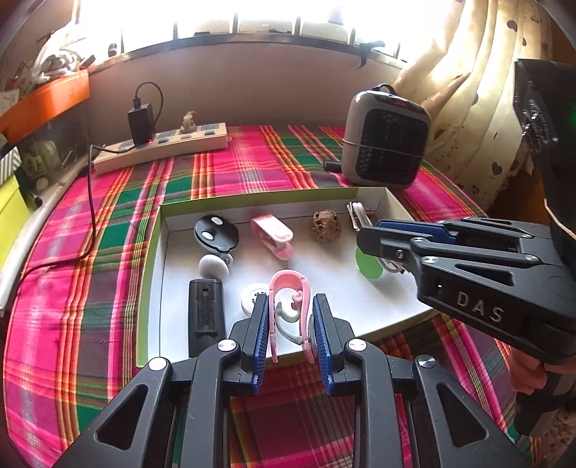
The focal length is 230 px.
(1) Find a pink clip and give the pixel.
Solution: 288,283
